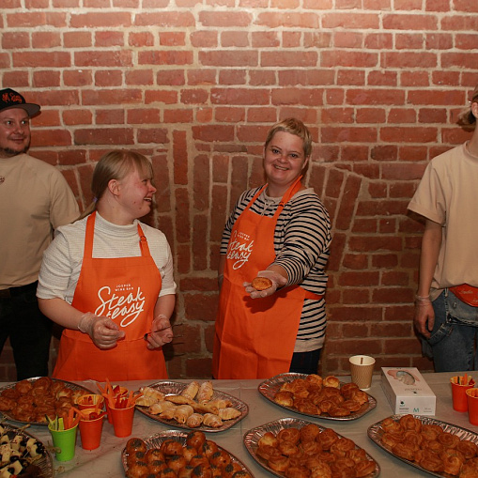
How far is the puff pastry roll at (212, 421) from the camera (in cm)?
167.7
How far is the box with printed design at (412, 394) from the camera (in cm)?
179.3
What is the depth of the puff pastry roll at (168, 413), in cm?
171.1
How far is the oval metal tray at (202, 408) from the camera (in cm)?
181.2
